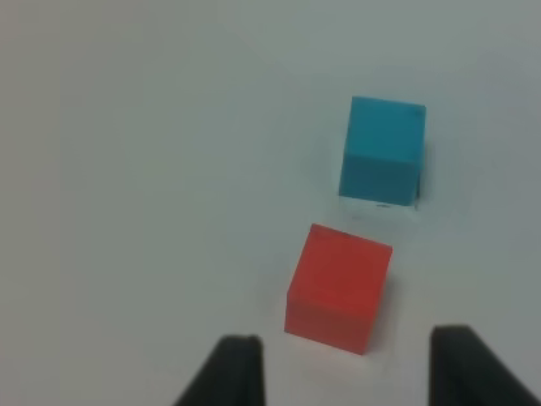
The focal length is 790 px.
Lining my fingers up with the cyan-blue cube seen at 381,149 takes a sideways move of 1.6 inches to the right.
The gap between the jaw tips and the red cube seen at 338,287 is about 9.6 inches.
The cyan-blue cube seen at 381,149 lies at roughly 16.1 inches from the camera.
